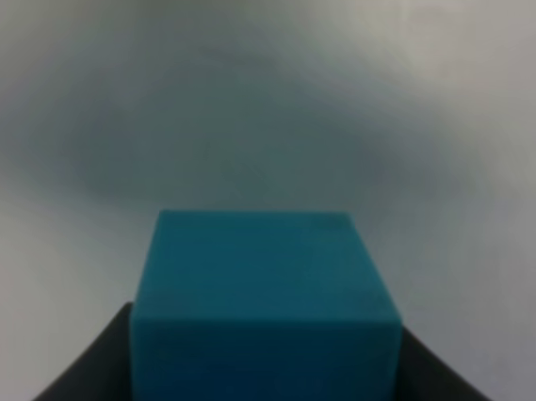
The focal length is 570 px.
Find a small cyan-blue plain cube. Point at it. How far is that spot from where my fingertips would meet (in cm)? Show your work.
Where the fingertips would meet: at (255, 326), depth ≈ 12.4 cm
Small cyan-blue plain cube: at (265, 311), depth ≈ 8.8 cm
Forward = object depth - fingertip depth = 8.8 - 12.4 = -3.6 cm
Right of the fingertips ≈ 0.0 cm
Down from the fingertips ≈ -1.1 cm
Distance = √(forward² + right² + down²) = √((-3.6)² + 0.0² + (-1.1)²) = 3.8 cm
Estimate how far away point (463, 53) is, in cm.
13.7
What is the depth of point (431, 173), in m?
0.148
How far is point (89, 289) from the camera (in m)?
0.168
